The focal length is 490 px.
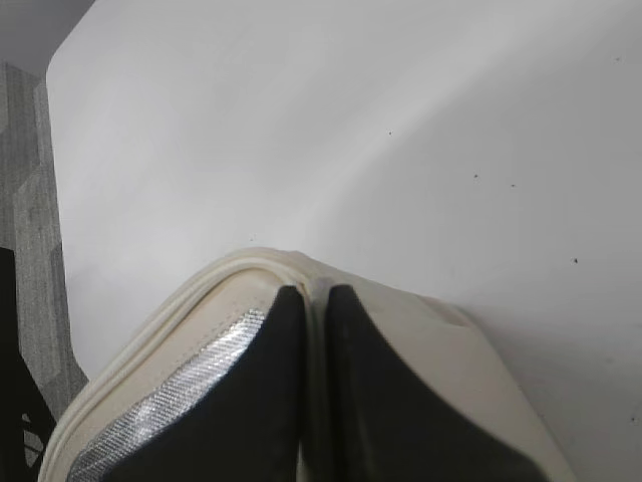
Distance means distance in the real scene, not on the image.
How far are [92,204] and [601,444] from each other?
45.2cm

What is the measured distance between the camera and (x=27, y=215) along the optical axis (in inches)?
73.03

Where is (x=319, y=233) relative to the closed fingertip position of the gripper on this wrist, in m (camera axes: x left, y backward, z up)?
(0.001, -0.174, 0.019)

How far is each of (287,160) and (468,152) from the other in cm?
12.6

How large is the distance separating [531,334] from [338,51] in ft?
0.683

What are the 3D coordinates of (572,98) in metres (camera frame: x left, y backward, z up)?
(-0.110, -0.220, 0.055)

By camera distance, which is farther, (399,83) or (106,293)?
(106,293)

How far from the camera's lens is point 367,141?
0.945 feet

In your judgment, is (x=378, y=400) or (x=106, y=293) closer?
(x=378, y=400)

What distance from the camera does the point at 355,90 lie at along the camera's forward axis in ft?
0.994

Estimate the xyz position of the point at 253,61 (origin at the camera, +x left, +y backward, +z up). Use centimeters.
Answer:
(5.3, -37.5, 12.2)

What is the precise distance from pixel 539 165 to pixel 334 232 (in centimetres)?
11.6

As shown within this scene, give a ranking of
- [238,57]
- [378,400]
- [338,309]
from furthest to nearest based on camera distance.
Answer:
[238,57] → [338,309] → [378,400]

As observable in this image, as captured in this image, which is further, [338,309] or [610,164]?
[610,164]

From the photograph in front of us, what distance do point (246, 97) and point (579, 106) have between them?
233mm

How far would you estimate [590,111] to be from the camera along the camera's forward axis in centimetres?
21.4

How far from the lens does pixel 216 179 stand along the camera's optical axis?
0.369 metres

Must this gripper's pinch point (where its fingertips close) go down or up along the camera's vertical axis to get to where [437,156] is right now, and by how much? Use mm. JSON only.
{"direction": "up", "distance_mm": 60}

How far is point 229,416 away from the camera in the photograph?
0.226 feet

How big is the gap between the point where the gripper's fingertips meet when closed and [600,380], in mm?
133

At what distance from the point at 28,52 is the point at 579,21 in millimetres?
726

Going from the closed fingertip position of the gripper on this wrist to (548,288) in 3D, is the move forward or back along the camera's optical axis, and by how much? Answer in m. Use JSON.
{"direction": "forward", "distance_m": 0.088}

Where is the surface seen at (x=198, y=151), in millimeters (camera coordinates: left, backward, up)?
(100, -393, 57)

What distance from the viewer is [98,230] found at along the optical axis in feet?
1.514

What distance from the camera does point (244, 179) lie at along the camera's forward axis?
13.78 inches

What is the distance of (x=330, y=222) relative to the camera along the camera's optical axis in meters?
0.291

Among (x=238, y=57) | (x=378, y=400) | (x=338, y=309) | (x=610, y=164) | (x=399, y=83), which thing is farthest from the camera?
(x=238, y=57)
